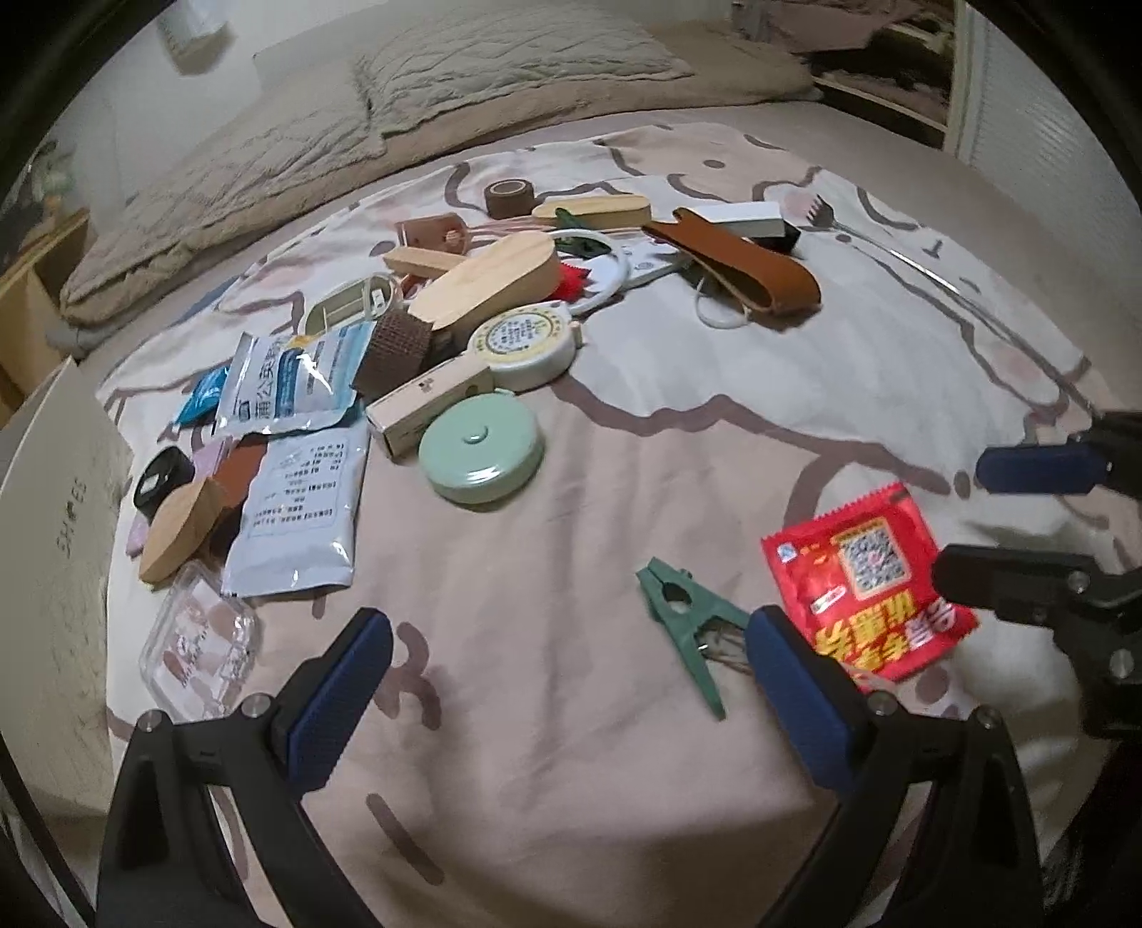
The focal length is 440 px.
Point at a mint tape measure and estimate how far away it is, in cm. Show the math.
Position in the image: (482, 457)
Edge pixels: (430, 483), (536, 415)
Size in pixels = √((536 − 430)² + (483 − 415)²) = 126 px
Actual size ≈ 4.8 cm
Depth = focal length × actual size / size in pixels = 440 × 4.8 / 126 = 16.8 cm
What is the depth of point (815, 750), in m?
0.07
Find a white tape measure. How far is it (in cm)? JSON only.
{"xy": [525, 340], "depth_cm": 18.9}
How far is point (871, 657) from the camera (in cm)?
10.5
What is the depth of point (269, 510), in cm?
15.9
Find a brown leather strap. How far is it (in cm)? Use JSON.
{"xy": [743, 265], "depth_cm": 18.8}
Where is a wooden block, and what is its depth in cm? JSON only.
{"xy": [493, 283], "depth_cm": 20.3}
